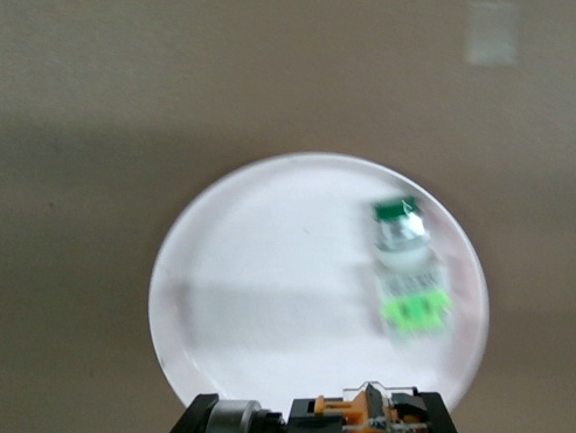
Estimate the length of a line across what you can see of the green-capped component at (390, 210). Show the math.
Physical size ≈ 2.1 cm
Endpoints: (376, 213), (416, 205)
Size in pixels = √((416 - 376)² + (213 - 205)²) = 41 px
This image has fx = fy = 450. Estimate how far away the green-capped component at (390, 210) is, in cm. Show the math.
Distance from the camera = focal length × physical size / size in pixels = 450 × 2.1 / 41 = 23.0 cm
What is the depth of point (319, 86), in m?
0.234
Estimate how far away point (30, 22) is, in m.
0.221
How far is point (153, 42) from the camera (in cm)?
22.5
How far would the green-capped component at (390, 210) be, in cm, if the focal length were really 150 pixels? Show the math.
Distance from the camera = focal length × physical size / size in pixels = 150 × 2.1 / 41 = 7.7 cm
